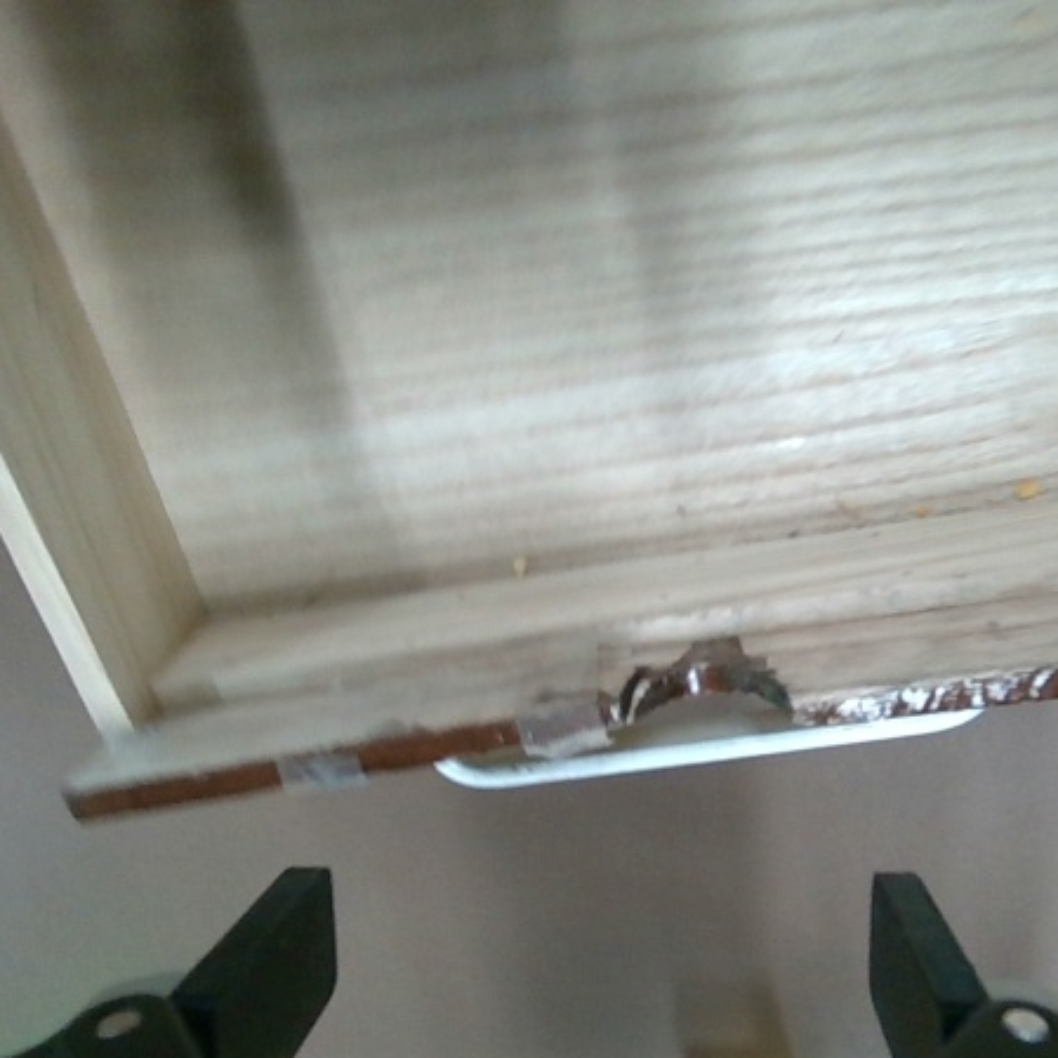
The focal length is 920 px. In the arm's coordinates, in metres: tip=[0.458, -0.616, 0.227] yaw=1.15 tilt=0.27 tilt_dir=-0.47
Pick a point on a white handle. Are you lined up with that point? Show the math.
White handle: pixel (703, 745)
Where the gripper would land: (620, 745)
Gap right in the picture ≈ 0.022 m
Gap up in the picture ≈ -0.019 m
Picture right, in the arm's axes = (cos(yaw), sin(yaw)) = (cos(1.15), sin(1.15)) = (0.408, 0.913)
Picture up, in the arm's axes = (-sin(yaw), cos(yaw)) = (-0.913, 0.408)
Move = gap right × picture right + gap up × picture up = 0.022 × (0.408, 0.913) + (-0.019) × (-0.913, 0.408) = (0.026, 0.012) m
Goal = tip + move = (0.458, -0.616) + (0.026, 0.012) = (0.484, -0.604) m
Length of the move = √(0.026² + 0.012²) = 0.029 m
Lined up (within 0.02 m)? 0.029 ≥ 0.02, so no
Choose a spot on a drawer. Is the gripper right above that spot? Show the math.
Drawer: pixel (677, 307)
Where the gripper would land: (620, 745)
Gap right in the picture ≈ 0.015 m
Gap up in the picture ≈ 0.098 m
Picture right, in the arm's axes = (cos(yaw), sin(yaw)) = (cos(1.15), sin(1.15)) = (0.408, 0.913)
Picture up, in the arm's axes = (-sin(yaw), cos(yaw)) = (-0.913, 0.408)
Move = gap right × picture right + gap up × picture up = 0.015 × (0.408, 0.913) + 0.098 × (-0.913, 0.408) = (-0.083, 0.054) m
Goal = tip + move = (0.458, -0.616) + (-0.083, 0.054) = (0.375, -0.562) m
Length of the move = √((-0.083)² + 0.054²) = 0.099 m
Lined up (within 0.02 m)? 0.099 ≥ 0.02, so no
